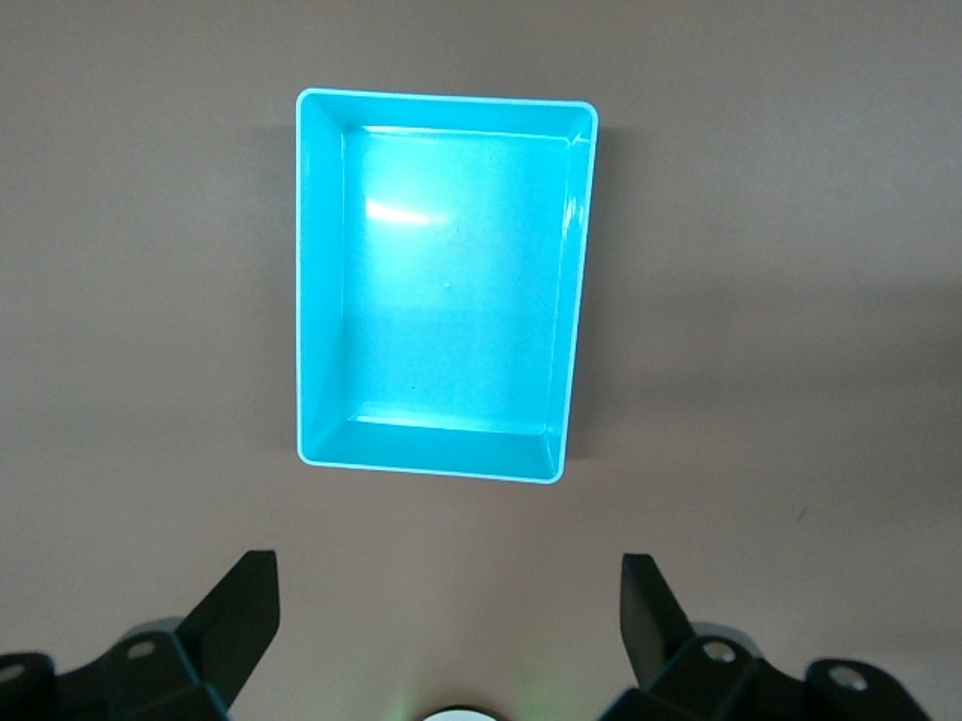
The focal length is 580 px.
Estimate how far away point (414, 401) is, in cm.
61.7
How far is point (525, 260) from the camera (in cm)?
58.0
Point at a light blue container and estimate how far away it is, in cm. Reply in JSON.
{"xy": [442, 206], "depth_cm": 57.1}
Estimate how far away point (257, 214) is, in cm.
57.9
